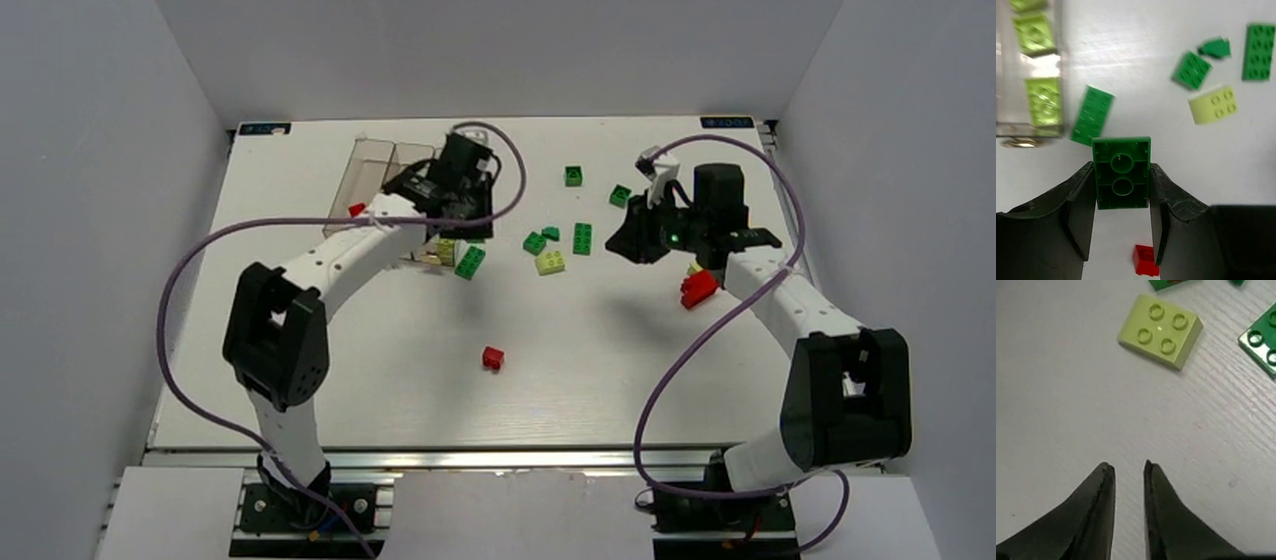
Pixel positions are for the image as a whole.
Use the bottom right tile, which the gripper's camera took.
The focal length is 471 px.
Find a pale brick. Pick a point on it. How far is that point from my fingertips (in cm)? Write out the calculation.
Where the fingertips would meet: pixel (1129, 474), depth ≈ 14.9 cm
Pale brick: pixel (1160, 329), depth ≈ 27.9 cm
Forward = object depth - fingertip depth = 27.9 - 14.9 = 13.0 cm
Right of the fingertips ≈ 1.3 cm
Down from the fingertips ≈ -7.2 cm
Distance = √(forward² + right² + down²) = √(13.0² + 1.3² + (-7.2)²) = 14.9 cm
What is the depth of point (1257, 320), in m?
0.27
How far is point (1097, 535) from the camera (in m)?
0.11
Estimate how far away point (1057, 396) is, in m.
0.32
